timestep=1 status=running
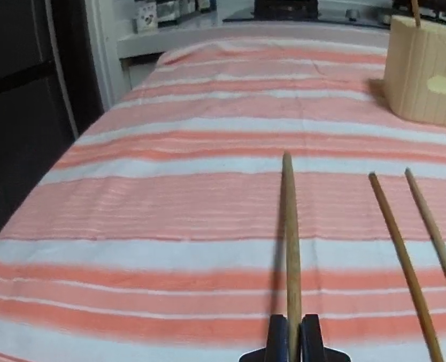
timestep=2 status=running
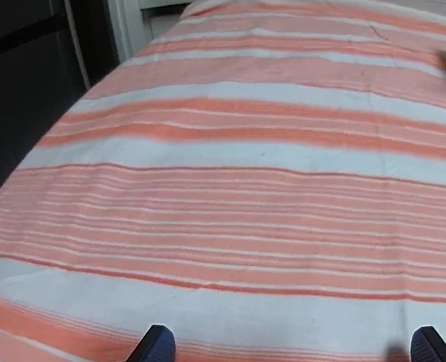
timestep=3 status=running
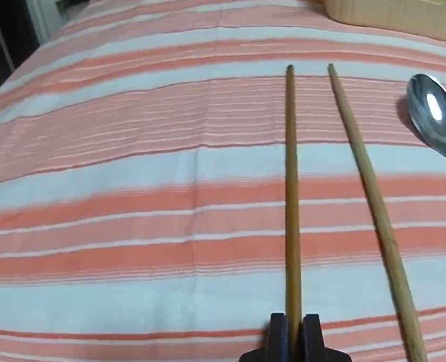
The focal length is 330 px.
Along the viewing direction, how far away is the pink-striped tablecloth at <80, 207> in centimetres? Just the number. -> 17.6
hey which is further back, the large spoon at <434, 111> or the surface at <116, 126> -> surface at <116, 126>
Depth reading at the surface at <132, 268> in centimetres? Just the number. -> 14.5
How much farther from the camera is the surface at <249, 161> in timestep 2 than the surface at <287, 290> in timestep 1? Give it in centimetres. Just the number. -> 3.8
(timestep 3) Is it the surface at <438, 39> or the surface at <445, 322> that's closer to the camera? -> surface at <445, 322>
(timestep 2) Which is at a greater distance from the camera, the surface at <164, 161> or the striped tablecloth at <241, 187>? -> surface at <164, 161>
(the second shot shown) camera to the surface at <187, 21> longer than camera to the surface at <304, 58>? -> Yes.
